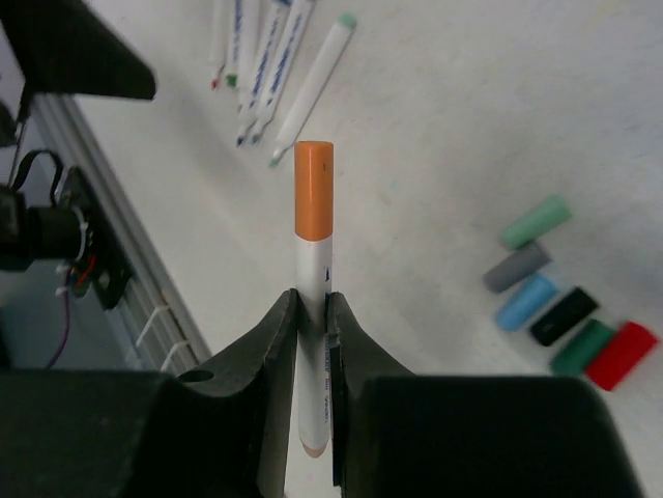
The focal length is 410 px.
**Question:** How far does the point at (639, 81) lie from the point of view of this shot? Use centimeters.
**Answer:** 17.3 cm

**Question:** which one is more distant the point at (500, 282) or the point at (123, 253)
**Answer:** The point at (123, 253)

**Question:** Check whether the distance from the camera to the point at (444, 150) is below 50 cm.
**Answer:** Yes

